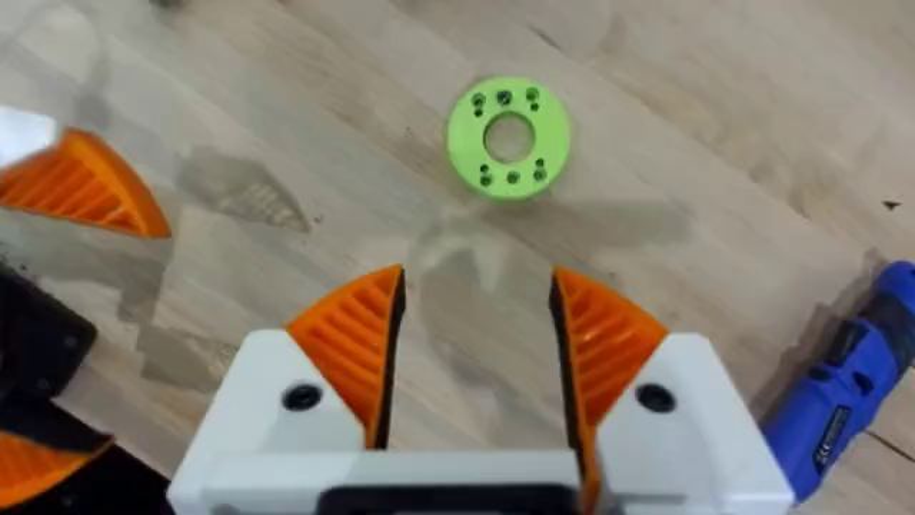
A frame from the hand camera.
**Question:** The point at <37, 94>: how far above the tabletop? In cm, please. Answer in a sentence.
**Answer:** Its height is 0.0 centimeters.

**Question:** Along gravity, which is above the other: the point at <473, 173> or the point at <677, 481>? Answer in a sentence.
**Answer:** The point at <677, 481> is higher.

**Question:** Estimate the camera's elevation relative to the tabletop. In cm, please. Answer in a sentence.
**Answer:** It's 40.4 centimeters up.

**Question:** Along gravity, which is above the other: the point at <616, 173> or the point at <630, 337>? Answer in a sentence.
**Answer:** It's the point at <630, 337>.

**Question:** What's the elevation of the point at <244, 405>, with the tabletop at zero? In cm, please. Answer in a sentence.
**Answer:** Its height is 31.8 centimeters.

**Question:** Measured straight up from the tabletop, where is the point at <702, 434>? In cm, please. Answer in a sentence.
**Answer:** It's 32.2 centimeters up.

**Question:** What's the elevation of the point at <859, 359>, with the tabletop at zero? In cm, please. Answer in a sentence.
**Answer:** It's 3.3 centimeters up.

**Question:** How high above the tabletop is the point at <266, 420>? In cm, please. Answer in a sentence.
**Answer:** Its height is 32.0 centimeters.

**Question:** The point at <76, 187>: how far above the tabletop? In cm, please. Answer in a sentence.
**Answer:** It's 17.9 centimeters up.

